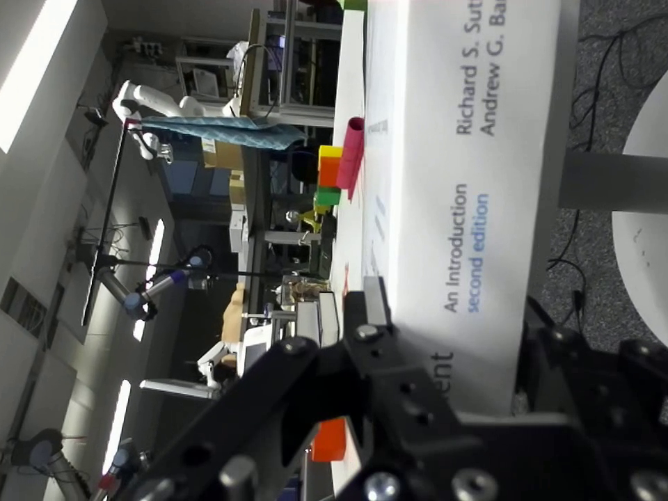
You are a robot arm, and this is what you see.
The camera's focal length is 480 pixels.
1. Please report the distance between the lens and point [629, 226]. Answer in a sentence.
The estimated depth of point [629, 226] from the camera is 3.4 ft.
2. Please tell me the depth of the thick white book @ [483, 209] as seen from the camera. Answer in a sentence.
The thick white book @ [483, 209] lies at roughly 0.4 ft from the camera.
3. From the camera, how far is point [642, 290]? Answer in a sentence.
From the lens, point [642, 290] is about 3.3 ft away.
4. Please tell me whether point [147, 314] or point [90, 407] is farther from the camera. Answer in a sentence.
Comparing point [147, 314] with point [90, 407], the object at greater depth is point [90, 407].
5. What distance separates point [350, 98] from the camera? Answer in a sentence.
From the viewpoint of this photo, point [350, 98] is 3.0 ft away.
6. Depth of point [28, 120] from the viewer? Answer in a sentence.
From the viewpoint of this photo, point [28, 120] is 9.3 ft away.
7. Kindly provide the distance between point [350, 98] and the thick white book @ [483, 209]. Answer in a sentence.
The 3D distance between point [350, 98] and the thick white book @ [483, 209] comes to 2.7 ft.
